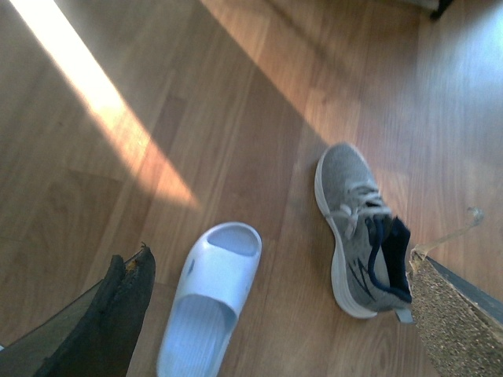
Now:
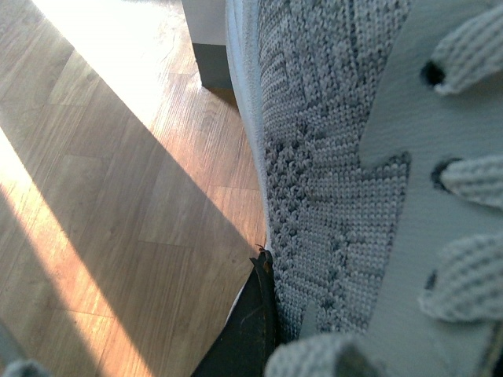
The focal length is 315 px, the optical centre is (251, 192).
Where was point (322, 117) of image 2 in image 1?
moved
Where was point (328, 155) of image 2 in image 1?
moved
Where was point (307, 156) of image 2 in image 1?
moved
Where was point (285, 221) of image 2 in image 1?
moved
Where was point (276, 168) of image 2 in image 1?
moved
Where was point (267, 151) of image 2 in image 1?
moved
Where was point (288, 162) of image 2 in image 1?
moved
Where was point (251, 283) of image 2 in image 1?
on the gripper
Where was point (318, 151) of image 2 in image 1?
moved
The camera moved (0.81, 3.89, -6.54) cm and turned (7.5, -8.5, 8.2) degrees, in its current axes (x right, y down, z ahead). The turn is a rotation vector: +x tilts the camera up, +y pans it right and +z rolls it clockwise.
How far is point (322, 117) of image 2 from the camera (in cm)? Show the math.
Same point in image 1: it moved, so can't triangulate
Depth ~ 7.1 cm
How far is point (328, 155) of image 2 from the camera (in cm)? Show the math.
Same point in image 1: it moved, so can't triangulate
Depth ~ 7.0 cm
